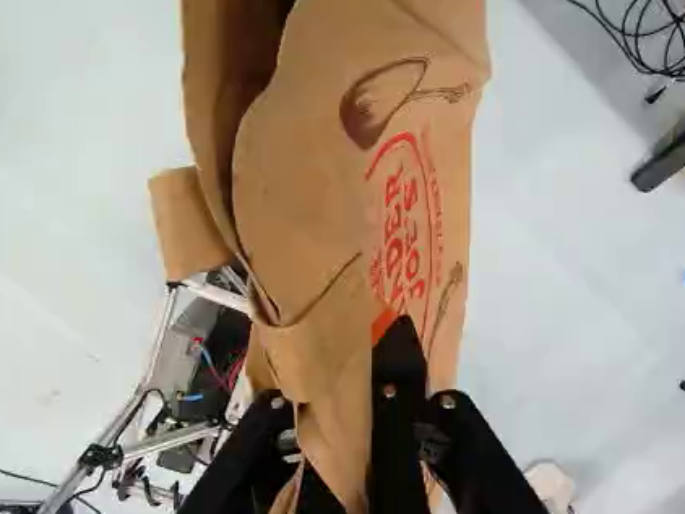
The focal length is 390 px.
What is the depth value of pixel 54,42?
1093 millimetres

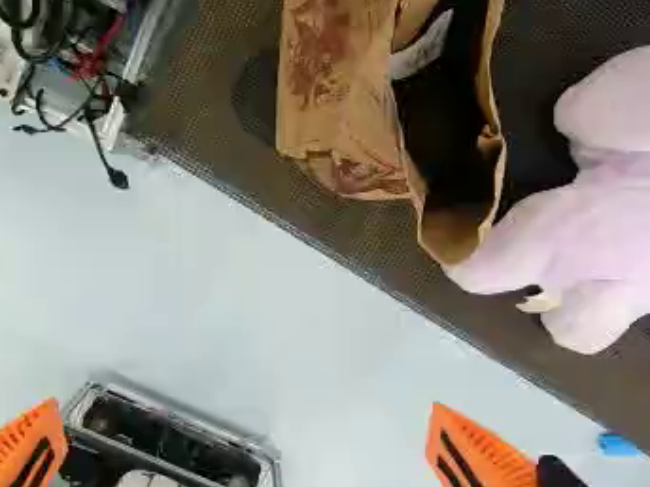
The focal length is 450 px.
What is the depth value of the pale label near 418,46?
271 millimetres

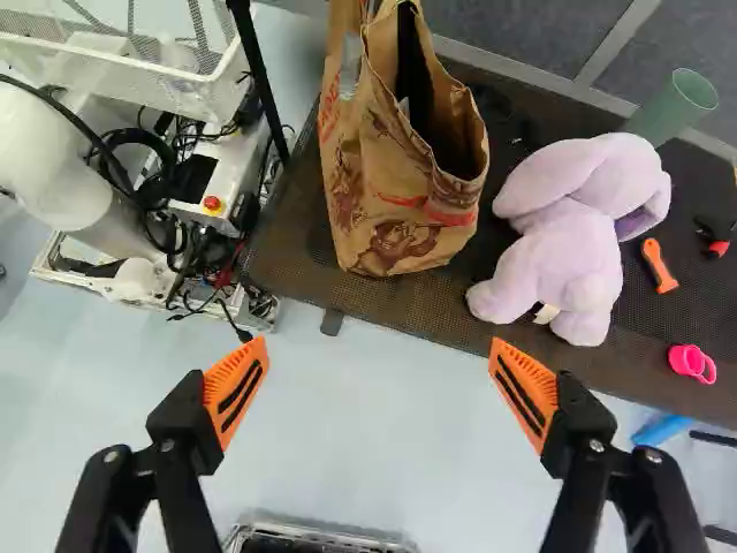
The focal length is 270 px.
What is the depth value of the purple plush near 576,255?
354 millimetres

